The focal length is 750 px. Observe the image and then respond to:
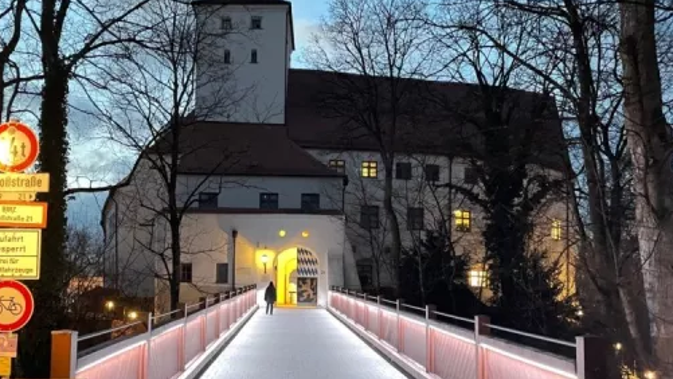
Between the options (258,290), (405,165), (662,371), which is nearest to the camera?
(662,371)

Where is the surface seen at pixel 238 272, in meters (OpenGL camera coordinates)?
(-5.75, -4.85, -43.68)

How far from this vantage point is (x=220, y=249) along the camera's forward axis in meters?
44.9

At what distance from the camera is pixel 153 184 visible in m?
50.7

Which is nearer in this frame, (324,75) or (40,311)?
(40,311)

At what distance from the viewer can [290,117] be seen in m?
61.4

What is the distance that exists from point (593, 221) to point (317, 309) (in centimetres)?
2710

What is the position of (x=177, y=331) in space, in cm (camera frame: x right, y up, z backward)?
(-255, -228, -1195)

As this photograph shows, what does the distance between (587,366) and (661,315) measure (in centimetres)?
294

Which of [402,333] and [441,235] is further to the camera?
[441,235]

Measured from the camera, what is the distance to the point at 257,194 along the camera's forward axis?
50.6m

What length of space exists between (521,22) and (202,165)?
4187 cm

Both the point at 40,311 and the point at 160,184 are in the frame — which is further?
the point at 160,184

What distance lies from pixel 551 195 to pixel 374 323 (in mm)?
5696

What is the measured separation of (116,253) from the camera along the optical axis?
154 feet

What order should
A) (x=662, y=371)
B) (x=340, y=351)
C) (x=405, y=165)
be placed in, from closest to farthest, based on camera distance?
(x=662, y=371) < (x=340, y=351) < (x=405, y=165)

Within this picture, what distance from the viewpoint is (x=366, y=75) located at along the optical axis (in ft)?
128

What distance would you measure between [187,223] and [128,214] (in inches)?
306

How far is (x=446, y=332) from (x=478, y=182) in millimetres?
26777

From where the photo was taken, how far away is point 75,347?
6.03 metres

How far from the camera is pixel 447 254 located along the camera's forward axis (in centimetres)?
4081

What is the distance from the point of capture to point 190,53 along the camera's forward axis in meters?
23.7

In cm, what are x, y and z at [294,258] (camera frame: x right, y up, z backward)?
(-264, -438, -4721)
